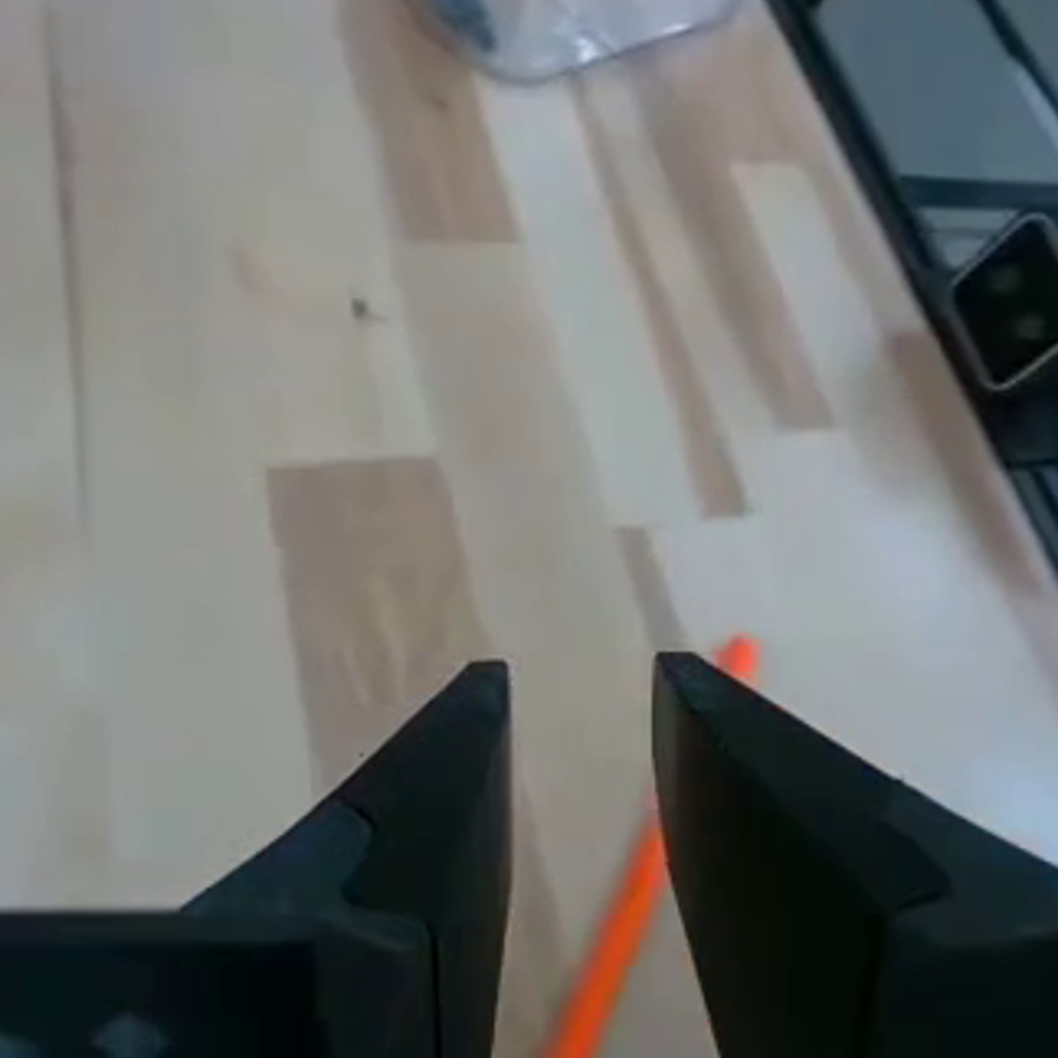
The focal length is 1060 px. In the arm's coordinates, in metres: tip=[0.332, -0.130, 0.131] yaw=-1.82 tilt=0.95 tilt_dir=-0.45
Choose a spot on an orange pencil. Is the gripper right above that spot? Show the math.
Orange pencil: at (604, 977)
Spot straight below the gripper: (350, 956)
Gap right in the picture: about 0.056 m
Gap up in the picture: about -0.001 m
Picture right, in the arm's axes = (cos(yaw), sin(yaw)) = (cos(-1.82), sin(-1.82)) = (-0.247, -0.969)
Picture up, in the arm's axes = (-sin(yaw), cos(yaw)) = (0.969, -0.247)
Move = gap right * picture right + gap up * picture up = 0.056 * (-0.247, -0.969) + (-0.001) * (0.969, -0.247) = (-0.015, -0.054) m
Goal = tip + move = (0.332, -0.130) + (-0.015, -0.054) = (0.317, -0.184) m
Length of the move = sqrt((-0.015)^2 + (-0.054)^2) = 0.056 m
Lined up (within 0.02 m)? 0.056 >= 0.02, so no
